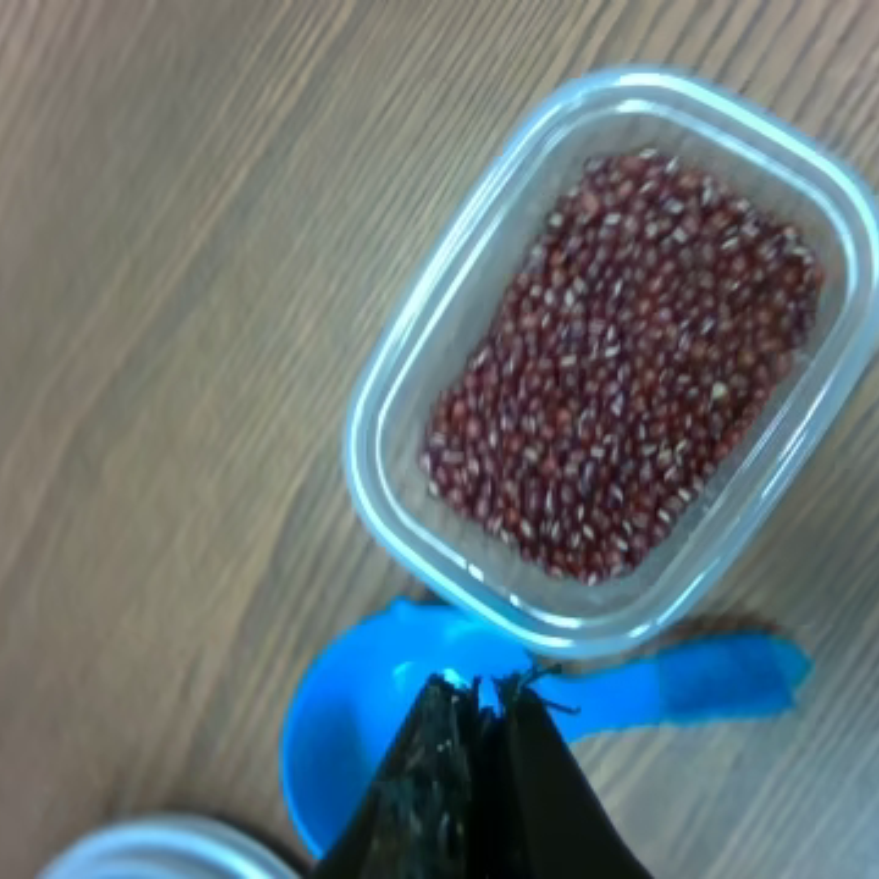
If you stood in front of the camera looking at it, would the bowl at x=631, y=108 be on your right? No
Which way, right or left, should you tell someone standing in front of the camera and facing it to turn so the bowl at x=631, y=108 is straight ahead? Left
